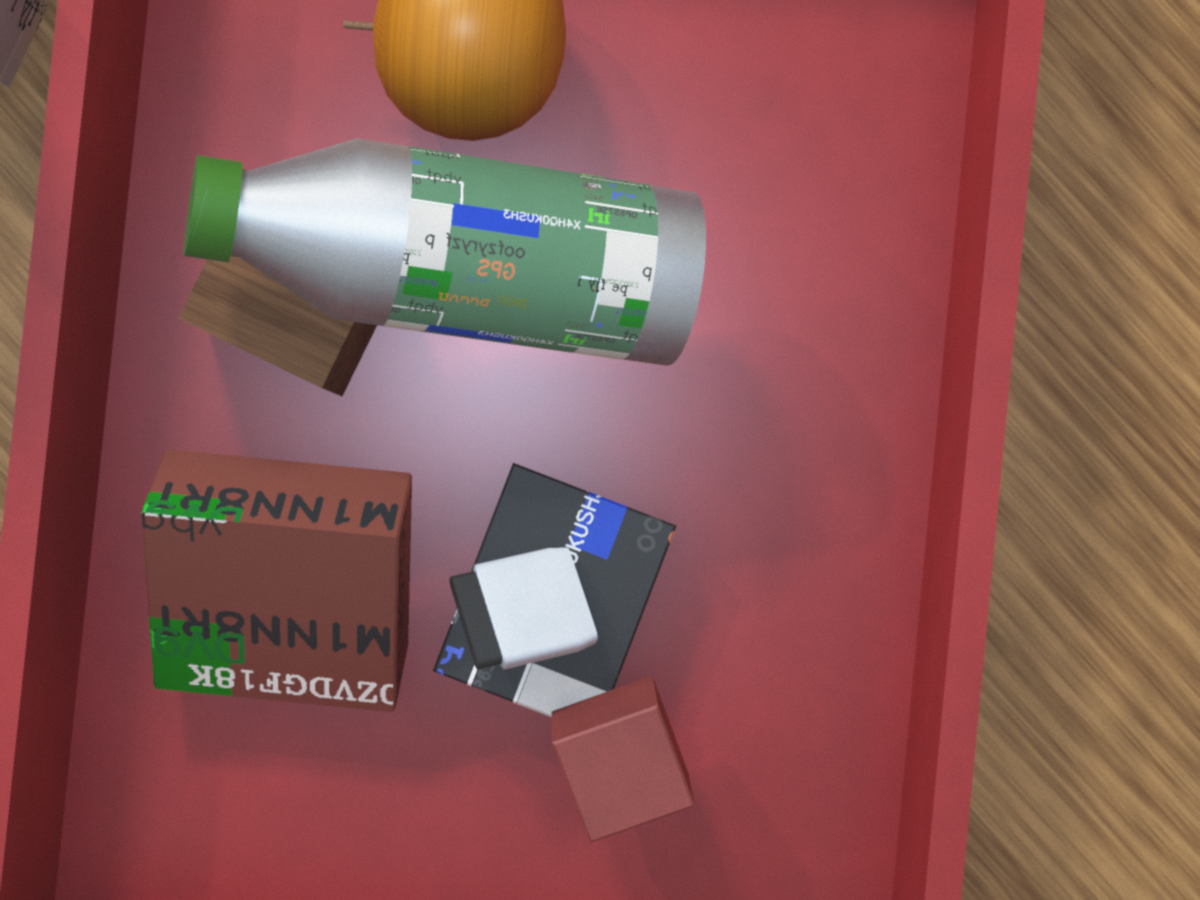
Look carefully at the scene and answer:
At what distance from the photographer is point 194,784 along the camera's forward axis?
75.3 cm

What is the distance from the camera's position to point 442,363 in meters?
0.756

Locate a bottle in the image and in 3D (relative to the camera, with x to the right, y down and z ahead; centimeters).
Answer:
(463, 246), at (-4.0, -5.9, 65.5)

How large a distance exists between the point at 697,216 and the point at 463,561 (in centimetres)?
15.2

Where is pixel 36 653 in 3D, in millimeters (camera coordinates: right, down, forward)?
(-174, 63, 696)

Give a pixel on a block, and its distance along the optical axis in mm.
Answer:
(621, 759), 688 mm

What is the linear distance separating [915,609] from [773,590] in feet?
0.157

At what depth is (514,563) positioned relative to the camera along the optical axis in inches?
28.00

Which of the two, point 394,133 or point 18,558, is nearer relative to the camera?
point 18,558

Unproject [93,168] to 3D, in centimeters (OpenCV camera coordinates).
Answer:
(-15.9, -8.9, 70.8)

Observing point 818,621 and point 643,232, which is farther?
point 818,621

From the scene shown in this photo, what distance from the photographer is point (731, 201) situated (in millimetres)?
757

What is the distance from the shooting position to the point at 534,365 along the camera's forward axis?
75.6cm

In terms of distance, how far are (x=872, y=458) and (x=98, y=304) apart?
26.0 cm

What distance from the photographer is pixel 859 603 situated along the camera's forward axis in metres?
0.753

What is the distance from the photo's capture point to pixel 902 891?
727 millimetres

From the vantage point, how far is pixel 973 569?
26.80 inches

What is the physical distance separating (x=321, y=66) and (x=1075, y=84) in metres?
0.254
